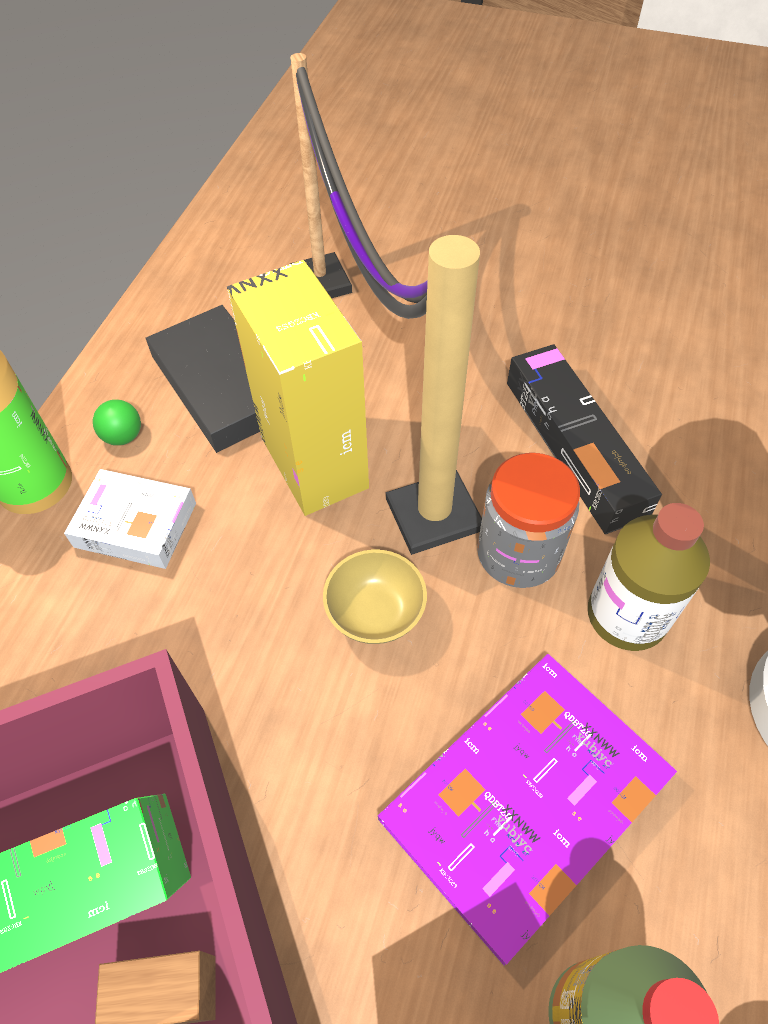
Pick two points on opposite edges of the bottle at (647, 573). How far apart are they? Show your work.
Actual size ≈ 6.5 cm
Edge pixels: (611, 549), (689, 601)
Size in the image = √((689 − 611)² + (601 − 549)²) = 94 px
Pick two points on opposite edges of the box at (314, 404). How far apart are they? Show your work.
Actual size ≈ 20.6 cm
Edge pixels: (283, 267), (337, 501)
Size in the image = √((337 − 283)² + (501 − 267)²) = 240 px
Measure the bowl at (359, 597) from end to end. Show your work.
Actual size ≈ 8.2 cm
Edge pixels: (323, 597), (426, 597)
Size in the image = 426 − 323 = 103 px
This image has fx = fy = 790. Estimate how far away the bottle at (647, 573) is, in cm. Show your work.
Depth = focal length × actual size ÷ size in the image = 790 × 6.5 ÷ 94 = 54.6 cm
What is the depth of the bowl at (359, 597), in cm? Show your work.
Depth = focal length × actual size ÷ size in the image = 790 × 8.2 ÷ 103 = 62.9 cm
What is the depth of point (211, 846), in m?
0.442
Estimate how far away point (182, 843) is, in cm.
55.3
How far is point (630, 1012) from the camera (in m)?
0.373
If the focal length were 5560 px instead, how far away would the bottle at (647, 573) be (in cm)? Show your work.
Depth = focal length × actual size ÷ size in the image = 5560 × 6.5 ÷ 94 = 384.5 cm
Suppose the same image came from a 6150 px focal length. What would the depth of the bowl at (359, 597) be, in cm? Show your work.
Depth = focal length × actual size ÷ size in the image = 6150 × 8.2 ÷ 103 = 489.6 cm
